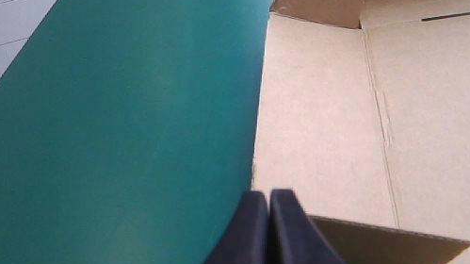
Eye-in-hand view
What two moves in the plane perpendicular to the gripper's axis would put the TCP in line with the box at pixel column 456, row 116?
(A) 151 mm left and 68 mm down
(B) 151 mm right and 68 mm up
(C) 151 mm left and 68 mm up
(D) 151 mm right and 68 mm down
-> D
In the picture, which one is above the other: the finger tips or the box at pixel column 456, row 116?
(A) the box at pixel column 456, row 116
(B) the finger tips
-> A
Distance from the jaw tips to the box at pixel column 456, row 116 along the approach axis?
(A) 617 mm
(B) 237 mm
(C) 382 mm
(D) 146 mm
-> B
